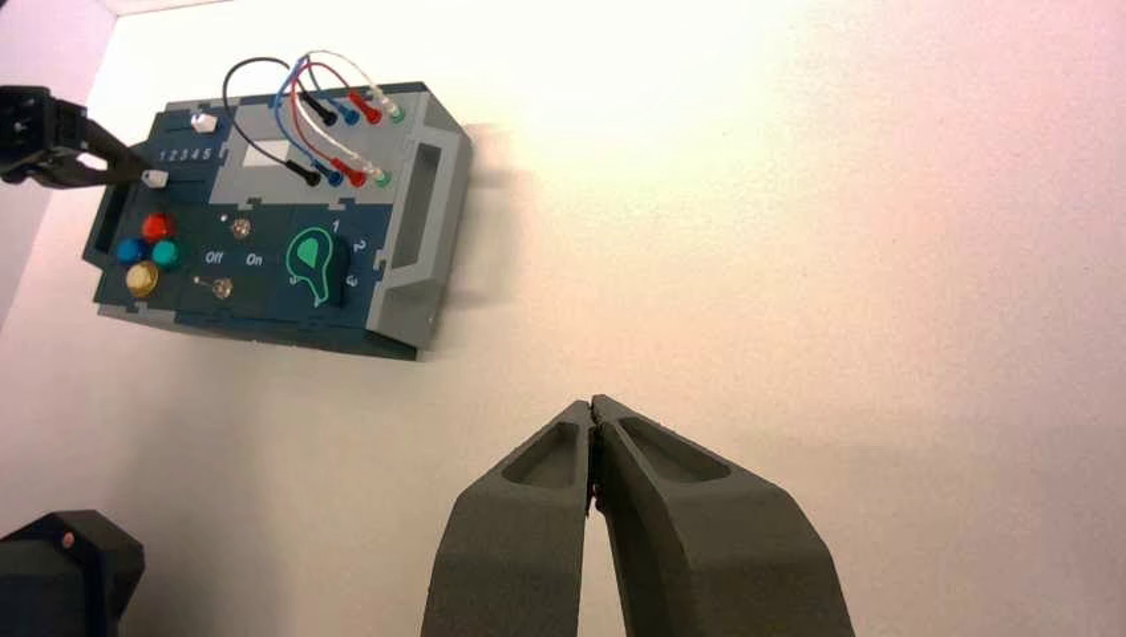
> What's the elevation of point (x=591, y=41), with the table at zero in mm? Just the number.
0
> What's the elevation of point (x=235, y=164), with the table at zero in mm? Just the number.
85
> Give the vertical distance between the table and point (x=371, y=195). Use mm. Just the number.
85
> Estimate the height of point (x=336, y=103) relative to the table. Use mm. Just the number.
92
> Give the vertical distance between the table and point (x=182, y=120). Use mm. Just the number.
86
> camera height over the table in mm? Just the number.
422
